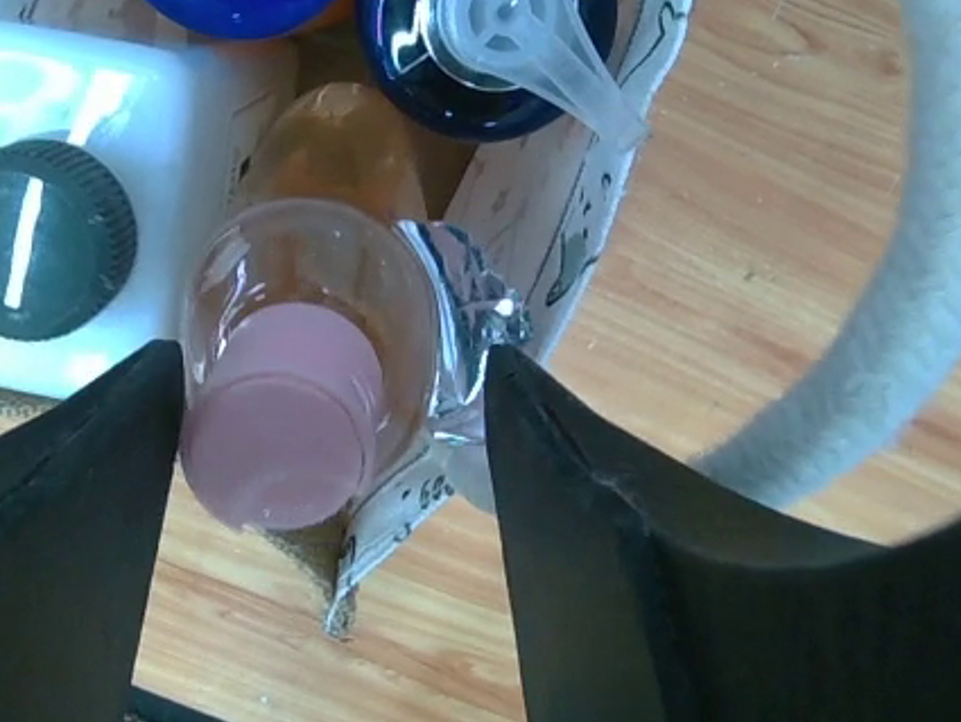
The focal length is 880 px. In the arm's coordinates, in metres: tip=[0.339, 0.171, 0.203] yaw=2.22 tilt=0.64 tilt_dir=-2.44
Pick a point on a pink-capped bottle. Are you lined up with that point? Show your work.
Pink-capped bottle: at (313, 302)
Where the gripper would land if lowered straight down: (330, 365)
Error right in the image ≈ -0.003 m
Error up in the image ≈ 0.011 m
Image right, in the arm's axes = (cos(yaw), sin(yaw)) = (cos(2.22), sin(2.22)) = (-0.605, 0.797)
Image up, in the arm's axes = (-sin(yaw), cos(yaw)) = (-0.797, -0.605)
Move = error right × image right + error up × image up = -0.003 × (-0.605, 0.797) + 0.011 × (-0.797, -0.605) = (-0.007, -0.009) m
Goal = tip + move = (0.339, 0.171) + (-0.007, -0.009) = (0.332, 0.162) m
Length of the move = √((-0.007)² + (-0.009)²) = 0.011 m
Lined up (within 0.02 m)? 0.011 < 0.02, so yes
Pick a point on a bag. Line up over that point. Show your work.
Bag: at (539, 198)
Where the gripper would land if lowered straight down: (330, 365)
Error right in the image ≈ 0.043 m
Error up in the image ≈ 0.019 m
Image right, in the arm's axes = (cos(yaw), sin(yaw)) = (cos(2.22), sin(2.22)) = (-0.605, 0.797)
Image up, in the arm's axes = (-sin(yaw), cos(yaw)) = (-0.797, -0.605)
Move = error right × image right + error up × image up = 0.043 × (-0.605, 0.797) + 0.019 × (-0.797, -0.605) = (-0.041, 0.023) m
Goal = tip + move = (0.339, 0.171) + (-0.041, 0.023) = (0.298, 0.194) m
Length of the move = √((-0.041)² + 0.023²) = 0.047 m
Lined up before moving (within 0.02 m)? 0.047 ≥ 0.02, so no
